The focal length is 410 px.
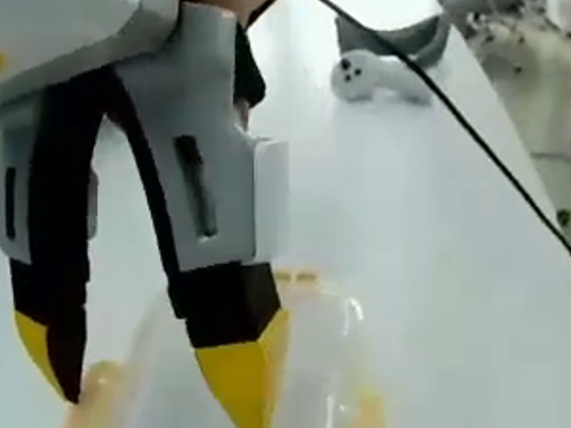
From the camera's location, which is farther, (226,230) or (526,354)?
(526,354)

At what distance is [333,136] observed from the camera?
17.01 inches

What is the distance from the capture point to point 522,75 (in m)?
2.31

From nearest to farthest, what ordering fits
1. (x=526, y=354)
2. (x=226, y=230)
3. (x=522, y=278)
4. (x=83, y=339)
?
(x=226, y=230)
(x=83, y=339)
(x=526, y=354)
(x=522, y=278)

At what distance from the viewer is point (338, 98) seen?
0.51 meters

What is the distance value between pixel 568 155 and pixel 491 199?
170.9cm

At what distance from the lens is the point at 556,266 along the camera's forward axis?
0.841ft

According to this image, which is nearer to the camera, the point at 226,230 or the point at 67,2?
the point at 67,2

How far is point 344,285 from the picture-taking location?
274mm

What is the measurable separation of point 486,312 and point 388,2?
96.3 centimetres

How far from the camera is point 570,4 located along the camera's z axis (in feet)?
9.12

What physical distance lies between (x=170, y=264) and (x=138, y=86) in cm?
4.8

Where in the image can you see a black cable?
(465,125)

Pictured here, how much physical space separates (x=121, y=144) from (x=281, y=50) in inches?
13.87

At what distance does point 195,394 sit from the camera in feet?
0.74

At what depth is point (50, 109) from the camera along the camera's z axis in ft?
0.36

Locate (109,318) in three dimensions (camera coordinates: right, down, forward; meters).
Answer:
(-0.136, 0.074, 0.283)

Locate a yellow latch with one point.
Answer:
[83, 427]

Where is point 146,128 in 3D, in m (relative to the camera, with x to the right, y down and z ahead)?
(-0.036, -0.023, 0.099)
